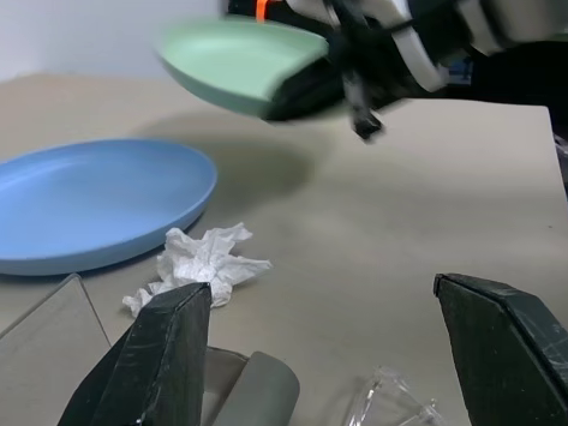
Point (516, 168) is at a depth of 40.6 cm.
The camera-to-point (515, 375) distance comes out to 6.9 cm.
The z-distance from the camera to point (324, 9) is 24.9 cm.
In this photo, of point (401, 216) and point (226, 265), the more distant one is point (401, 216).
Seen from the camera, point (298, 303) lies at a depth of 24.7 cm.
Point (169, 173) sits 38.2 cm from the camera.
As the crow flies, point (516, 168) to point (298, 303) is 26.2 cm.
